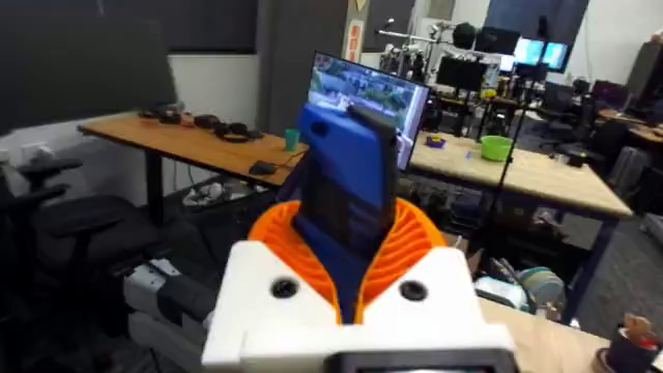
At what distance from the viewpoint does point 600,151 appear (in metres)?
4.636

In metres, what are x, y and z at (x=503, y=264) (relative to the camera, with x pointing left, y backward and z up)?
(-0.489, -1.105, -0.244)

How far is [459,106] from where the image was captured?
15.619 feet

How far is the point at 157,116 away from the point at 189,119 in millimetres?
178

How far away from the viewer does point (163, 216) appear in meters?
2.628

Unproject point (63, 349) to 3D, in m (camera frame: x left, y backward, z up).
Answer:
(1.165, -1.619, -0.722)

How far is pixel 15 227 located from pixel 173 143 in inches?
29.23

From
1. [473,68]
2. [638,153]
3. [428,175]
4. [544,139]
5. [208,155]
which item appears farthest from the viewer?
[544,139]

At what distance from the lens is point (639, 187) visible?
3760 millimetres

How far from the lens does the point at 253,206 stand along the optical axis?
1151 mm

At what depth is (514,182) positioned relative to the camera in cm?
200.1

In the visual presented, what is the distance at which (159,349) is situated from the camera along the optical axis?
0.531 m

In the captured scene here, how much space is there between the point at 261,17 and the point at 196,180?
150.5 cm

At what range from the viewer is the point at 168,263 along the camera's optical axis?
56.4 cm

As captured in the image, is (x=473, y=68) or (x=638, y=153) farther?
(x=473, y=68)

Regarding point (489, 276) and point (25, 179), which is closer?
point (489, 276)

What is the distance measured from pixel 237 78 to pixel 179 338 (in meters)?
2.960

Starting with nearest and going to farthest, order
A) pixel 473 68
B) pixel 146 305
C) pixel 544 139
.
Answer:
pixel 146 305
pixel 473 68
pixel 544 139

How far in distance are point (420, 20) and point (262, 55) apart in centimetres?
368.8

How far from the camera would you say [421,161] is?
2137mm

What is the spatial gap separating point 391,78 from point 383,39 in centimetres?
437.7

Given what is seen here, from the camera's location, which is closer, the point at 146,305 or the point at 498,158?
the point at 146,305

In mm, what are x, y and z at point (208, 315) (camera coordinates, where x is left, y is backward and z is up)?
(157, -468, -166)
